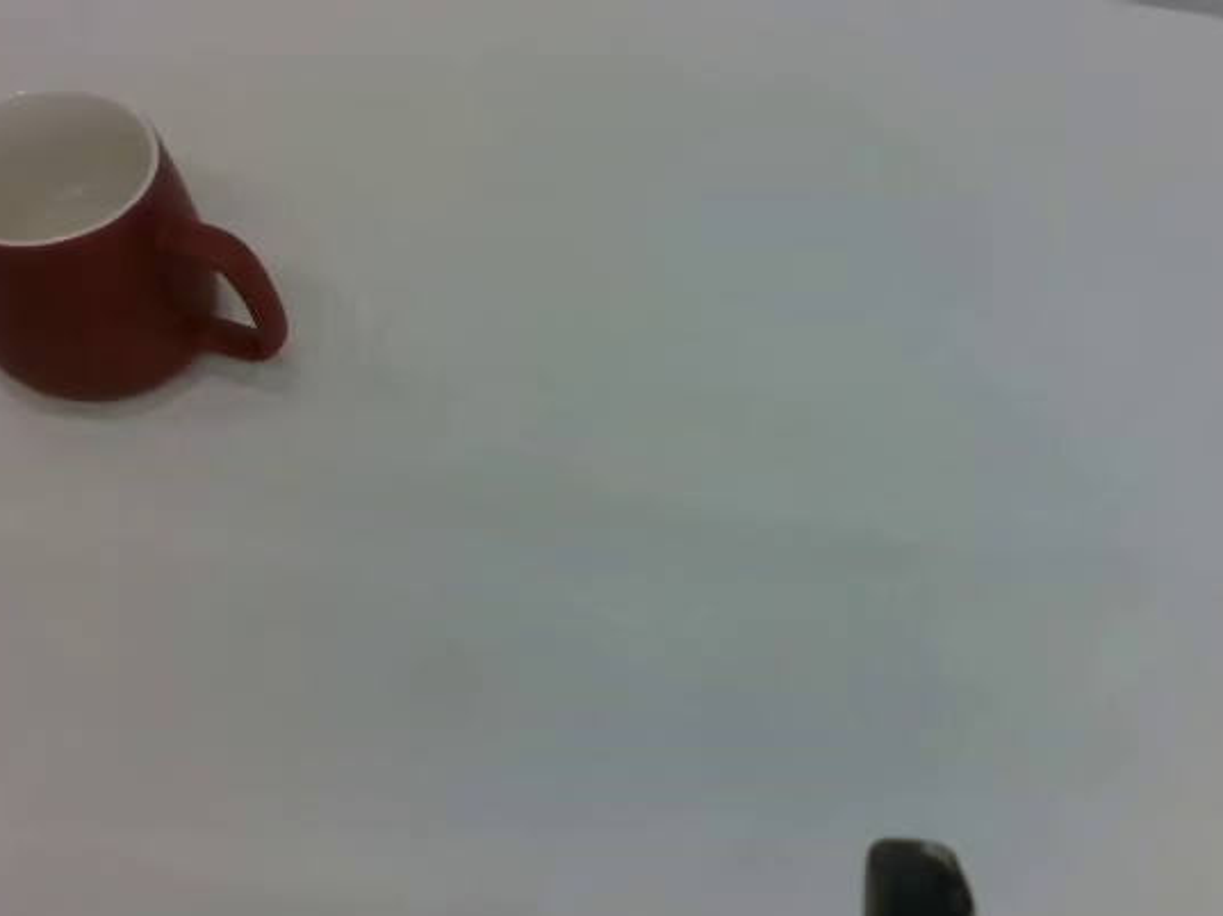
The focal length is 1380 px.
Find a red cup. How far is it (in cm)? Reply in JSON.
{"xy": [96, 260], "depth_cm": 48.9}
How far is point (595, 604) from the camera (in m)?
0.526
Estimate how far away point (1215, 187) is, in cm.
66.6
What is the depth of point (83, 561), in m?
0.518
